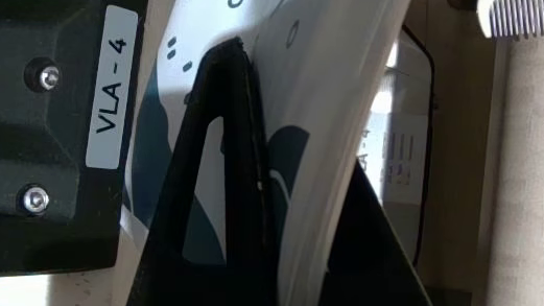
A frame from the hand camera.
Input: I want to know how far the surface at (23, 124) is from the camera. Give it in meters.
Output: 0.152 m.
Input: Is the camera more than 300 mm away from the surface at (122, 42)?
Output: Nope.
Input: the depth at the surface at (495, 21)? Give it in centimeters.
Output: 28.1 cm.
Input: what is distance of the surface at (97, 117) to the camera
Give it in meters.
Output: 0.159 m.
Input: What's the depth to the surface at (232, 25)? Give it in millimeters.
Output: 130 mm.
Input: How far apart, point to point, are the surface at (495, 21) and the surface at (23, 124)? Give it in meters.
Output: 0.202 m.
